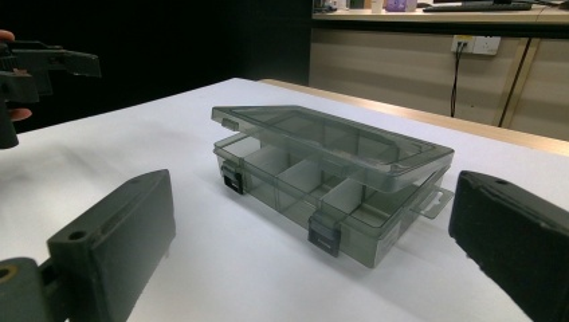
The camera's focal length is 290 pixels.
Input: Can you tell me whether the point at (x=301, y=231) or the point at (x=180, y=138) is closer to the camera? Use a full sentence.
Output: Between the point at (x=180, y=138) and the point at (x=301, y=231), the nearer to the camera turns out to be the point at (x=301, y=231).
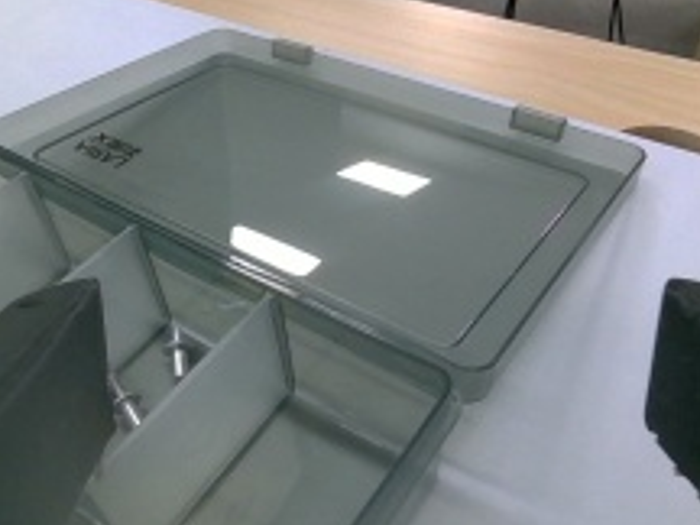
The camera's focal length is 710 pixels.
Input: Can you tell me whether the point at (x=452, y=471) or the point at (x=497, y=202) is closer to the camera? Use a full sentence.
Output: Between the point at (x=497, y=202) and the point at (x=452, y=471), the nearer to the camera turns out to be the point at (x=452, y=471).
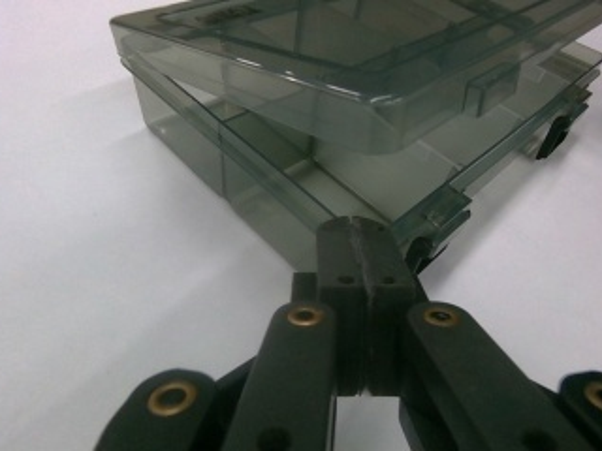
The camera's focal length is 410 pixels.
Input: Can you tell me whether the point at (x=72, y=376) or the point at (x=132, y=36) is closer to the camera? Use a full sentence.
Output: Between the point at (x=132, y=36) and the point at (x=72, y=376), the nearer to the camera turns out to be the point at (x=72, y=376).
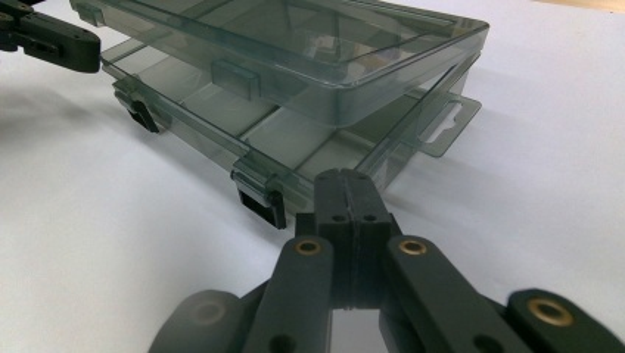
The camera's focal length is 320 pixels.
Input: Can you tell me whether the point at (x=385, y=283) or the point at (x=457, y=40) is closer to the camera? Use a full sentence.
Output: Between the point at (x=457, y=40) and the point at (x=385, y=283), the nearer to the camera turns out to be the point at (x=385, y=283).
